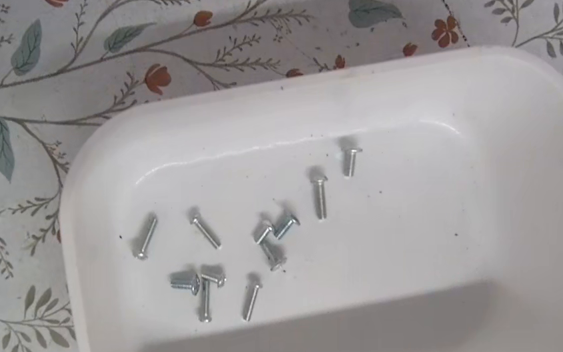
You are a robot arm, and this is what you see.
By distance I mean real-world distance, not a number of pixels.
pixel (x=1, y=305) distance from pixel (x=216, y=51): 187 mm
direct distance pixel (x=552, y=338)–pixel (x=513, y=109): 114 mm
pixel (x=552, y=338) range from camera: 245 mm
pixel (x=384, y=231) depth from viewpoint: 270 mm
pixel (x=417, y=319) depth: 265 mm
